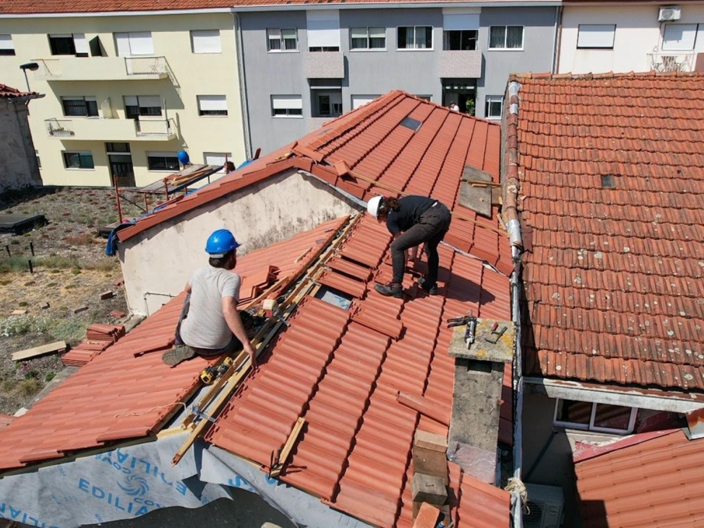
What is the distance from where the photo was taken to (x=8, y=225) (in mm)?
18114

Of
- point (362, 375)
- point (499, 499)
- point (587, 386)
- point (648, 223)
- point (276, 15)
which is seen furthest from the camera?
point (276, 15)

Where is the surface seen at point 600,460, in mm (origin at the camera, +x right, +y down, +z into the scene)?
(3520, 2781, 7593)

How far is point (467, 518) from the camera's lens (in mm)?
4391

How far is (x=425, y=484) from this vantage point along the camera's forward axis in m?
4.07

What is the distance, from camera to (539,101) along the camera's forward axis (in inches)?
444

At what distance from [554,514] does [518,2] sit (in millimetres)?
24779

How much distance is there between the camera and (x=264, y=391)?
505 cm

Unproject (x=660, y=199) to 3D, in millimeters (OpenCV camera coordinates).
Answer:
(5188, -1079, 8938)

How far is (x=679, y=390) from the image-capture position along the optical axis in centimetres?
688

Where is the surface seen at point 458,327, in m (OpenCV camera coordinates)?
(0.93, 0.55, 4.72)

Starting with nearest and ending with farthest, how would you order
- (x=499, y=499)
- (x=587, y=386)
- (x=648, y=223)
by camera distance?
(x=499, y=499), (x=587, y=386), (x=648, y=223)

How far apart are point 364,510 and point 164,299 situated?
7.48 meters

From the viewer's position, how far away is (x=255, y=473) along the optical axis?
4.37 meters

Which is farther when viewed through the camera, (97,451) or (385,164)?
(385,164)

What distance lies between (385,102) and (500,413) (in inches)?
404

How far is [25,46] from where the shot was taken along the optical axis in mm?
33177

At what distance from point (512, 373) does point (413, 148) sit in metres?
6.22

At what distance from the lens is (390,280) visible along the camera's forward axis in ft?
23.2

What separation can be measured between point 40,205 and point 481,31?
70.2 ft

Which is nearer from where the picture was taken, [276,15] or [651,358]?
[651,358]

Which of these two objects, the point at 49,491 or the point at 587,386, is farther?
the point at 587,386

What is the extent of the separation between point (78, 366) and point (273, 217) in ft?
14.9
